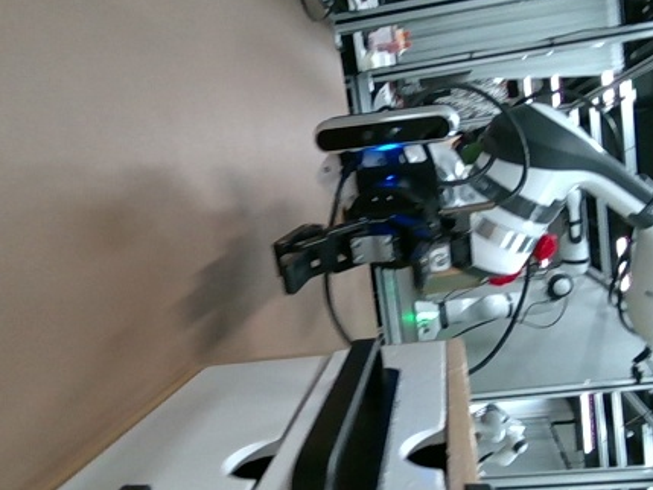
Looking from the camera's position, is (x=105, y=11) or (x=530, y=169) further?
(x=530, y=169)

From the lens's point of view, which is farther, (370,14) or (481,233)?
(370,14)

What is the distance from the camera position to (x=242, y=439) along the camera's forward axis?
0.298 metres

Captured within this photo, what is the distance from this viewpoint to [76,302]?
1.098ft

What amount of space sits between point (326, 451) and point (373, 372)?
0.392 feet

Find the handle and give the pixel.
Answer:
(334, 486)

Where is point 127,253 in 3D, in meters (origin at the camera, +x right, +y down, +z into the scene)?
(-0.132, 0.006, 0.395)

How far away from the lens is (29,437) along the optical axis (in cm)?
28.2

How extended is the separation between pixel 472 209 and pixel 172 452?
0.321 metres

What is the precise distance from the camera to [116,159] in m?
0.397

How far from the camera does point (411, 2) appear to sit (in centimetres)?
134.2

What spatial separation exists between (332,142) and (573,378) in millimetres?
1924

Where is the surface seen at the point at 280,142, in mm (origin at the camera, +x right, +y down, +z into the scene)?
(-61, -138, 813)

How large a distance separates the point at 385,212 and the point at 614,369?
194.0 centimetres

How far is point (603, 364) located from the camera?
7.012 feet

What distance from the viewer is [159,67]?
18.78 inches

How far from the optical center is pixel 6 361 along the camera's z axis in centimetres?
27.6
